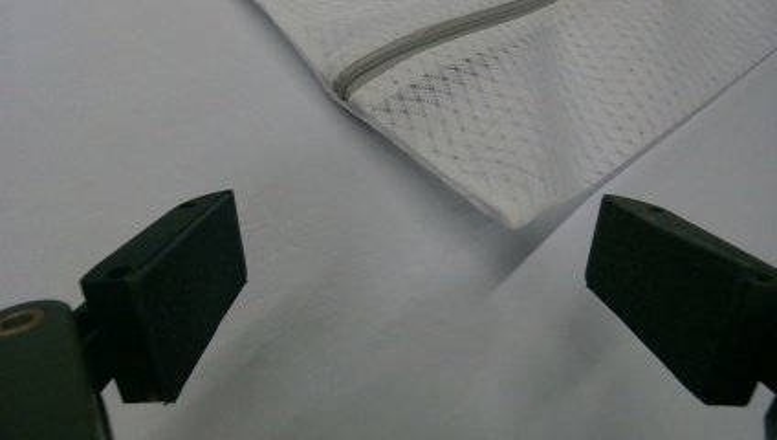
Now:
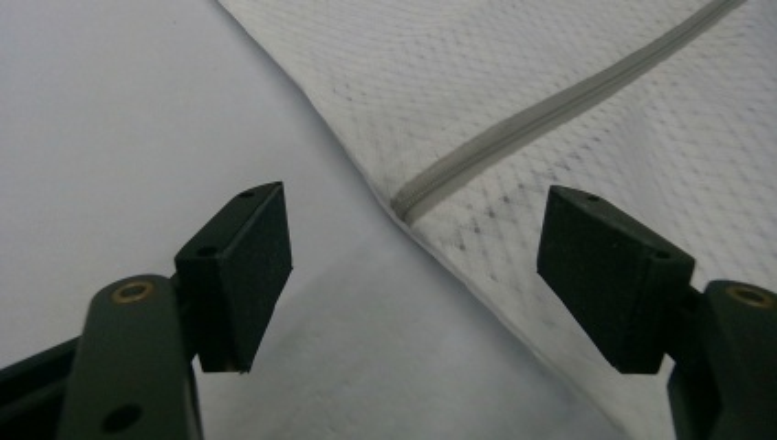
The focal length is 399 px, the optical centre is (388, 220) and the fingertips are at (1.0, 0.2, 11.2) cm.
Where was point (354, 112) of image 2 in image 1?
[307, 23]
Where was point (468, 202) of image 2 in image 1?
[395, 78]
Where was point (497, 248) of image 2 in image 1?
[416, 108]
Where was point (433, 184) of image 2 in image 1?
[366, 66]
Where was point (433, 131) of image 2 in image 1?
[370, 31]
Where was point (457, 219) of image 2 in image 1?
[385, 90]
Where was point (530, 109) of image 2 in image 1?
[455, 19]
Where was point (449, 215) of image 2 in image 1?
[379, 88]
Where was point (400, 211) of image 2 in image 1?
[340, 90]
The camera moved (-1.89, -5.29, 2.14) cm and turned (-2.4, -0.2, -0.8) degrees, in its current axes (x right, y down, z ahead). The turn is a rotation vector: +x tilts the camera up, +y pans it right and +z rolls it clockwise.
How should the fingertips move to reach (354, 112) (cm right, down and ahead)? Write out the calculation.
Same point in image 1: (307, 23)
Lens distortion: small
Without the rotation = (307, 23) rotated by (2.4, 0.2, 0.8) degrees = (310, 1)
Disparity in y = 1 − 112 = -111 px
Pixels from centre = 1 − 220 = -219 px
Depth = (focal length × move down − pixels from centre × move ahead) ÷ disparity = (399 × (-5.29) − (-219) × 2.14) ÷ (-111) = (-2110.71 − (-468.66)) ÷ (-111) = -1642.05 ÷ (-111) = 14.8 cm
Right of the camera = (x − centre x) × depth ÷ focal length = (354 − 388) × 14.8 ÷ 399 = -1.3 cm
Down from the camera = (y − centre y) × depth ÷ focal length = (112 − 220) × 14.8 ÷ 399 = -4.0 cm
From the fingertips = (right, down, depth) − fingertips = (-1.3, -4.0, 14.8) − (1.0, 0.2, 11.2) = (-2.3, -4.2, 3.6) cm
Between the fingers? no
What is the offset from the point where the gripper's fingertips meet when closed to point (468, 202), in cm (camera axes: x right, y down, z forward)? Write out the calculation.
Same point in image 1: (395, 78)
Lens distortion: small
Without the rotation = (395, 78) rotated by (2.4, 0.2, 0.8) degrees = (399, 59)
Disparity in y = 59 − 202 = -143 px
Pixels from centre = 59 − 220 = -161 px
Depth = (focal length × move down − pixels from centre × move ahead) ÷ disparity = (399 × (-5.29) − (-161) × 2.14) ÷ (-143) = (-2110.71 − (-344.54)) ÷ (-143) = -1766.17 ÷ (-143) = 12.4 cm
Right of the camera = (x − centre x) × depth ÷ focal length = (468 − 388) × 12.4 ÷ 399 = 2.5 cm
Down from the camera = (y − centre y) × depth ÷ focal length = (202 − 220) × 12.4 ÷ 399 = -0.6 cm
From the fingertips = (right, down, depth) − fingertips = (2.5, -0.6, 12.4) − (1.0, 0.2, 11.2) = (1.5, -0.8, 1.2) cm
Between the fingers? maybe
